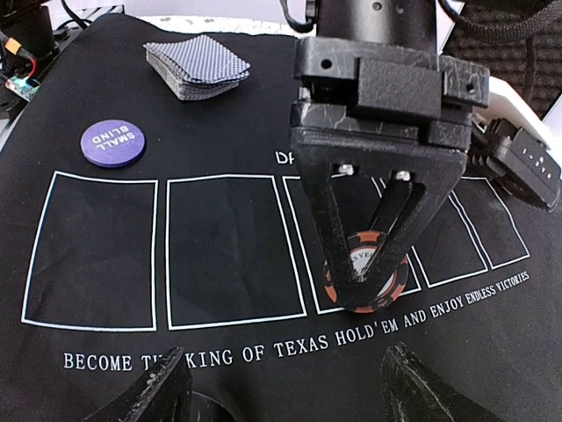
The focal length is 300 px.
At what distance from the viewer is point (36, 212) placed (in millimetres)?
134

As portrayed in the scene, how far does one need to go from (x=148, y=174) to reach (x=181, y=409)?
0.470ft

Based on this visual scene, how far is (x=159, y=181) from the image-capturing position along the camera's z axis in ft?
0.585

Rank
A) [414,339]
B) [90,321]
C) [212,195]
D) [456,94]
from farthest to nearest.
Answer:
1. [212,195]
2. [414,339]
3. [90,321]
4. [456,94]

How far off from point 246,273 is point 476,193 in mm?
226

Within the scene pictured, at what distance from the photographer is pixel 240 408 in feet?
0.374

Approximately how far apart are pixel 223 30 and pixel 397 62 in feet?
1.137

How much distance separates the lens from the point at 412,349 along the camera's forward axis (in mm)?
146

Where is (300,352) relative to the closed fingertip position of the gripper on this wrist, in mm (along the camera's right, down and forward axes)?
(8, 18, 42)

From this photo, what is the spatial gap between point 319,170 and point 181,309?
9.5 centimetres

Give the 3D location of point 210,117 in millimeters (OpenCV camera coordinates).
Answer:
(-57, -73, 225)

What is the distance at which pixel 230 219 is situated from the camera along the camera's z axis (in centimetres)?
17.4

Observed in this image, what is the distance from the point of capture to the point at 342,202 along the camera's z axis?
199 millimetres

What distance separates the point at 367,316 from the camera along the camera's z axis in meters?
0.154

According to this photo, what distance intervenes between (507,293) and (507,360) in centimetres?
5.6

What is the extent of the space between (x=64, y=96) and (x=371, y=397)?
302 mm

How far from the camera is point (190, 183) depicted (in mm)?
183

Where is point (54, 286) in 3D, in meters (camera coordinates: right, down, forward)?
(-0.121, 0.040, 0.122)

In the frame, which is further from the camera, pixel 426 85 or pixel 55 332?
pixel 55 332

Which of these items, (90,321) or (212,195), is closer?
(90,321)

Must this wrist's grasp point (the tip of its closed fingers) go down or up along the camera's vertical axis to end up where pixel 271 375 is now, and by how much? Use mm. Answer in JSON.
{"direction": "down", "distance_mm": 26}

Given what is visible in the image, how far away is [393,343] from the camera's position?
14.7 cm

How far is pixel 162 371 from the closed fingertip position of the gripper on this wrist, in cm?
4.2

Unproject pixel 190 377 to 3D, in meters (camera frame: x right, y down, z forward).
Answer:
(-0.034, 0.061, 0.094)

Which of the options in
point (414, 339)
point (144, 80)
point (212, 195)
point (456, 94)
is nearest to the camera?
point (456, 94)

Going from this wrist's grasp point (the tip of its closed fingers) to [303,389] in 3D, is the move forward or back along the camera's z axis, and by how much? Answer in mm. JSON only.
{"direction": "forward", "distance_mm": 32}
